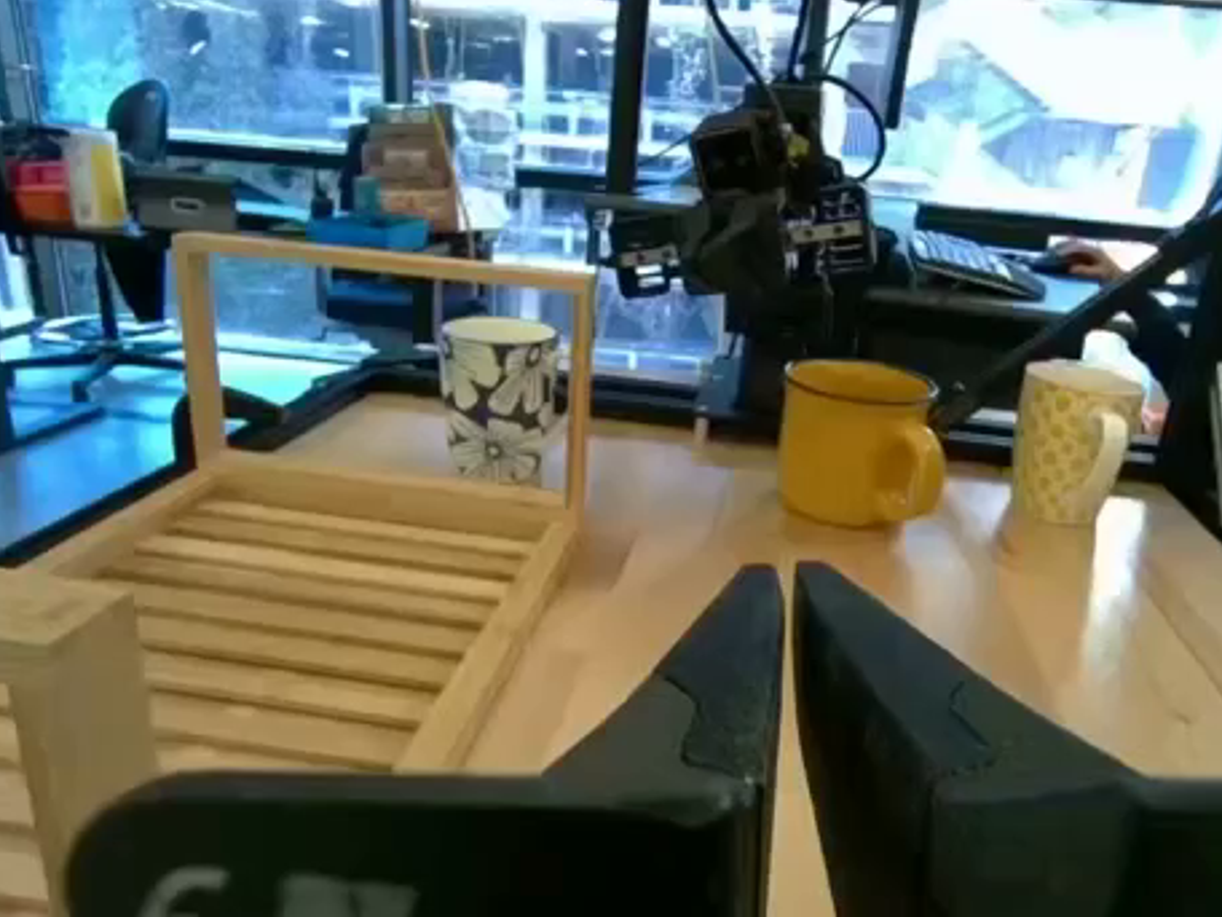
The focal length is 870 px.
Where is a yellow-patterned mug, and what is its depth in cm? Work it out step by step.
Pixel: (1081, 403)
Opposite edges: (1054, 522), (1089, 365)
Apparent size = √((1089 - 1054)² + (522 - 365)²) = 161 px
Physical size ≈ 12.1 cm
Depth = focal length · physical size / apparent size = 870 · 12.1 / 161 = 65.4 cm
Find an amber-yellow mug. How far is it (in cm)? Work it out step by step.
Pixel: (861, 446)
Opposite edges: (781, 442), (939, 442)
Apparent size = 939 - 781 = 158 px
Physical size ≈ 11.0 cm
Depth = focal length · physical size / apparent size = 870 · 11.0 / 158 = 60.6 cm
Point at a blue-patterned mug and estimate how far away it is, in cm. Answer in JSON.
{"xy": [497, 349], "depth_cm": 59.4}
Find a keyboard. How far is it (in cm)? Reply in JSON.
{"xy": [949, 258], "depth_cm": 128.3}
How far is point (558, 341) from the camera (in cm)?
62.5
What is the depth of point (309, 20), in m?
3.19
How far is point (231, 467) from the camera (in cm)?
56.5
